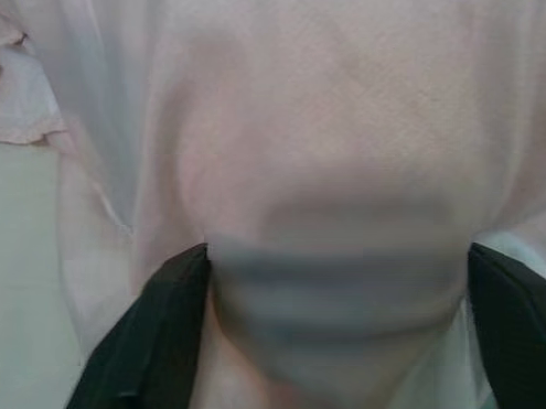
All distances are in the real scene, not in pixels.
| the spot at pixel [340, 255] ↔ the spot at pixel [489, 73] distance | 42 mm. |
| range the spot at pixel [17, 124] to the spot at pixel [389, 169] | 176 mm. |
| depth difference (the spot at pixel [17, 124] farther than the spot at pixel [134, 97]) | 95 mm. |
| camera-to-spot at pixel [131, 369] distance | 69 mm. |
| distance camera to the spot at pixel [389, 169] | 78 mm. |
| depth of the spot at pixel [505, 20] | 73 mm. |
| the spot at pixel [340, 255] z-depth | 84 mm. |
